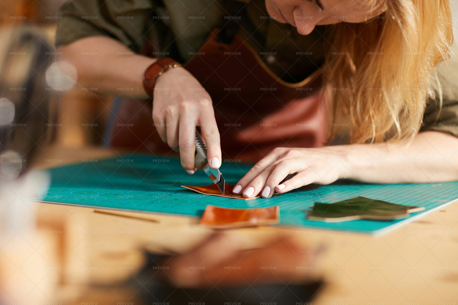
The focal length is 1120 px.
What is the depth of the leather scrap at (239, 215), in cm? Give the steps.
Edge pixels: (201, 217), (279, 218)
Physical span ≈ 7.9 cm
Span in pixels = √((279 - 201)² + (218 - 217)²) = 78 px
Distance = focal length · physical span / span in pixels = 1120 · 7.9 / 78 = 113.4 cm
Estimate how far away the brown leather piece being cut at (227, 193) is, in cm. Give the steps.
Edge pixels: (181, 185), (259, 196)
Physical span ≈ 8.6 cm
Span in pixels = √((259 - 181)² + (196 - 185)²) = 79 px
Distance = focal length · physical span / span in pixels = 1120 · 8.6 / 79 = 121.9 cm
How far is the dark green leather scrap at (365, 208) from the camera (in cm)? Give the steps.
Edge pixels: (308, 211), (424, 207)
Physical span ≈ 11.9 cm
Span in pixels = √((424 - 308)² + (211 - 207)²) = 116 px
Distance = focal length · physical span / span in pixels = 1120 · 11.9 / 116 = 114.9 cm
